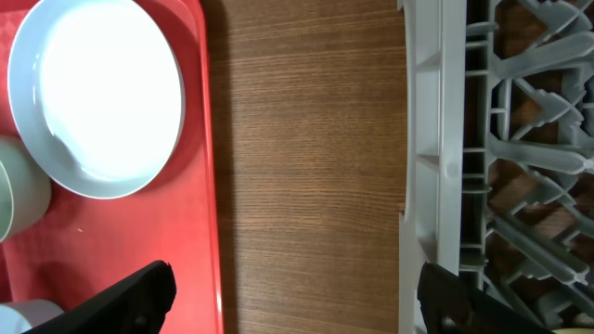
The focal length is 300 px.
Input: Can you tell how far point (577, 37) is from the camera (inches)? A rough figure will do. Leave out the unit.
Output: 5
Input: From where the camera sits, does point (23, 91) lie nearer than point (367, 15)? (Y/N)
Output: N
Input: Depth of point (195, 307) from the viewer (inches)? A rough figure will do. Leave out the unit.
Output: 12
Input: Which is further off, point (368, 168) or point (169, 285)?
Output: point (368, 168)
Input: Please verify whether the lens is less than 6 in from point (291, 186). (Y/N)
Output: N
Input: What distance is there between point (23, 91) and point (368, 168) (inches)? A rough figure will do. Leave out the unit.
Output: 13
